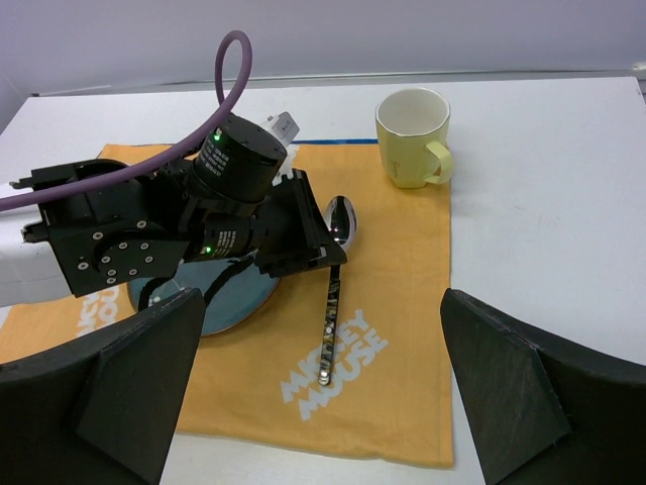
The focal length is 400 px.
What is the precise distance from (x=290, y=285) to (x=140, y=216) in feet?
0.837

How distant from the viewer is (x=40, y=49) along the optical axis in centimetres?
75.5

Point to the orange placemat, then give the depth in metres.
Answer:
(404, 332), 0.430 metres

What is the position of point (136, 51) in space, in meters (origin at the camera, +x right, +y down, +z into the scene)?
(-0.337, -0.350, 0.725)

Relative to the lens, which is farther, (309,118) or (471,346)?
(309,118)

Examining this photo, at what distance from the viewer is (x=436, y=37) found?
2.011 feet

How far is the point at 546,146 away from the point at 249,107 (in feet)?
1.512

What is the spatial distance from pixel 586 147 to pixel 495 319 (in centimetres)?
53.3

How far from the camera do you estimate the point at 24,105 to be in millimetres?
806

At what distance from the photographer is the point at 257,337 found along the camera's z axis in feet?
1.493

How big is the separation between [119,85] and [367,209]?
609 millimetres

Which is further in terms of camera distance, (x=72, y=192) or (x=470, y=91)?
(x=470, y=91)

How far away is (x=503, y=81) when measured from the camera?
608mm

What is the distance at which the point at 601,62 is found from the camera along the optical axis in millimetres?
598

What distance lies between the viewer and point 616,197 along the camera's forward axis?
47.3 centimetres

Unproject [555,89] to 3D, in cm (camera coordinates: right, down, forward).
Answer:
(34.9, -22.4, 58.0)

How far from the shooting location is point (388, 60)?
2.165 ft

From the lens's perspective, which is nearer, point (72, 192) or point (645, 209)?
point (72, 192)
